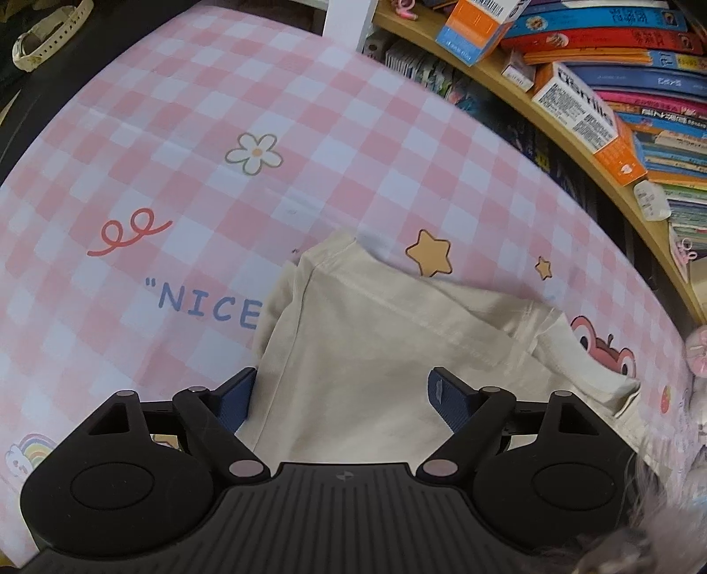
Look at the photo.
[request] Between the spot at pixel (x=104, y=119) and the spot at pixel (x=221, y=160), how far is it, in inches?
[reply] roughly 4.6 in
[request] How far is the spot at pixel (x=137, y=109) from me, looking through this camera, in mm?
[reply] The depth is 187 mm.
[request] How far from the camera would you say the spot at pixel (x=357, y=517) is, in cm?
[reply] 4.6 cm.
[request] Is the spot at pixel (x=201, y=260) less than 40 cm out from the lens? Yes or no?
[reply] yes
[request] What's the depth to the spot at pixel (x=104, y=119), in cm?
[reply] It's about 17.9 cm away.
